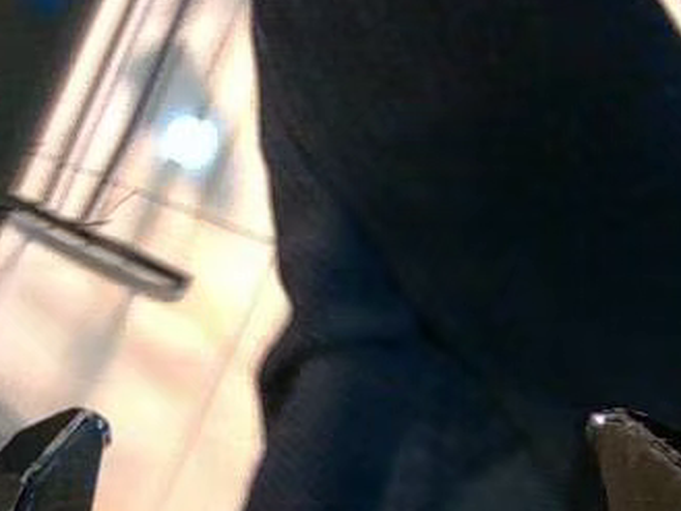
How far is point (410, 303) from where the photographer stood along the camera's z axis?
0.401ft

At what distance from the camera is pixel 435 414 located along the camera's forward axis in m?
0.117

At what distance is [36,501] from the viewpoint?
8.2 cm

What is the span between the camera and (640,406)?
116 mm

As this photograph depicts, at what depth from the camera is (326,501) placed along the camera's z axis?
0.105 meters
